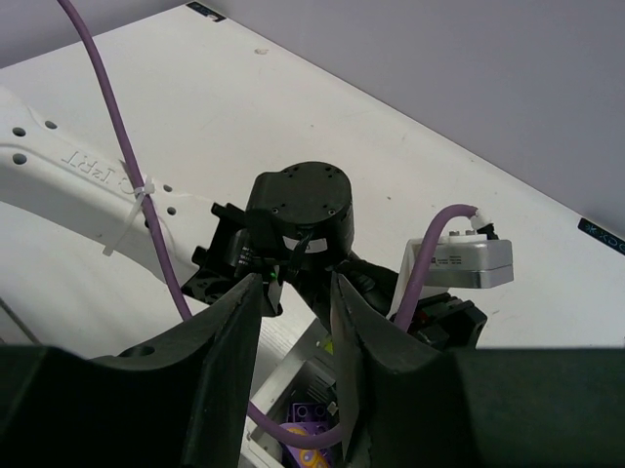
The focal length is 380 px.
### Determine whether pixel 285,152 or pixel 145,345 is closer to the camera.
Closer: pixel 145,345

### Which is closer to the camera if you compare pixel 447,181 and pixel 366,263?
Pixel 366,263 is in front.

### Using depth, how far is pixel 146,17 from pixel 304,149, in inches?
About 23.0 inches, straight-line.

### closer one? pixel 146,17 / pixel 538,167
Pixel 538,167, by the look of it.

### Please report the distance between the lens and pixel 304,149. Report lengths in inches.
Estimated at 26.4 inches.

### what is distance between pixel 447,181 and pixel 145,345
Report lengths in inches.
Roughly 26.0 inches.

